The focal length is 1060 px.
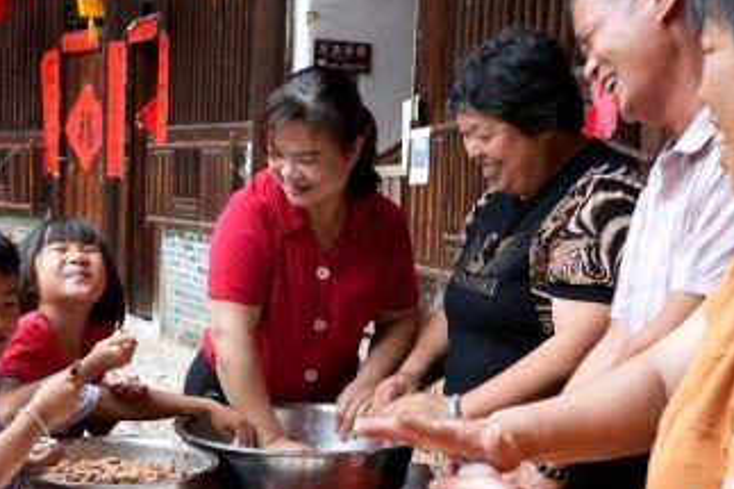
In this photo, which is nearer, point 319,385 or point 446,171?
point 319,385

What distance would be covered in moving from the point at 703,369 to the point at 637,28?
3.60 ft

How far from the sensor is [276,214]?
2.63 meters

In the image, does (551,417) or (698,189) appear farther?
(698,189)

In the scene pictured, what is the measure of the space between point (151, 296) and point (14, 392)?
26.9 ft

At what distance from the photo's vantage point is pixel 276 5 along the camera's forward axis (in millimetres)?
7717

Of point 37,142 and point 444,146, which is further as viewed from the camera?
point 37,142

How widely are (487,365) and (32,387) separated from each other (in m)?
1.02

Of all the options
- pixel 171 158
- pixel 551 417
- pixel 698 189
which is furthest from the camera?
pixel 171 158

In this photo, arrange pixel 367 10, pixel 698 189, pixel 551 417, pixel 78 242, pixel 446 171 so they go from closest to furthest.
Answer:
pixel 551 417, pixel 698 189, pixel 78 242, pixel 446 171, pixel 367 10

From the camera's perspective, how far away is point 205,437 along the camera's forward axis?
7.37 feet

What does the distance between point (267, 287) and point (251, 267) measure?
0.07 meters

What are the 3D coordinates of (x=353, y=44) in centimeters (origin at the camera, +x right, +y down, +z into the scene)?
(-11, -139, 752)

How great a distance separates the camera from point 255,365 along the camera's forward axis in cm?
253

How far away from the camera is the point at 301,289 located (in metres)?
2.64

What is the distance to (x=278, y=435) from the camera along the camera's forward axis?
7.73 ft

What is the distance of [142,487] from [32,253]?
92 cm

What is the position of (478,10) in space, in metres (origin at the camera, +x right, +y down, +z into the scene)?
(0.52, -1.13, 5.28)

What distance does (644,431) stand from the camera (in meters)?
1.58

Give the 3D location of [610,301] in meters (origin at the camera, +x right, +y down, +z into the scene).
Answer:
(0.49, 0.12, 2.22)

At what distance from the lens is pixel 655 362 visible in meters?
1.57

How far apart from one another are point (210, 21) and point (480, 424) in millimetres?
7575

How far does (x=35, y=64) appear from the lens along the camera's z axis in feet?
38.7
